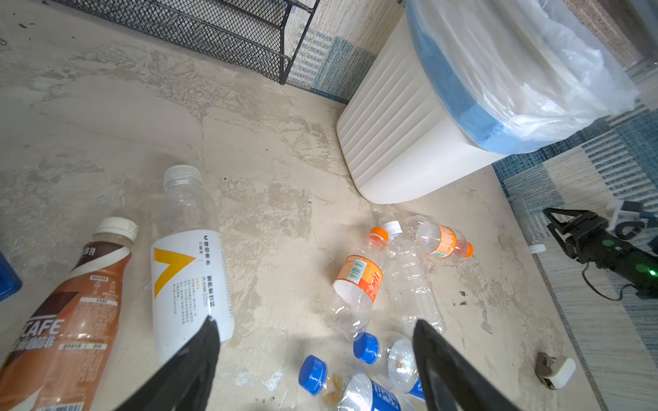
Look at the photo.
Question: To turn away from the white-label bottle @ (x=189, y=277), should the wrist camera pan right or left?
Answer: Right.

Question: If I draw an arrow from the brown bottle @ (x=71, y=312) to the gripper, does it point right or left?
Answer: Right.

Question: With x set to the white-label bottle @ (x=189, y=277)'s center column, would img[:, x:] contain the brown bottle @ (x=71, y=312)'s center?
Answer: No.

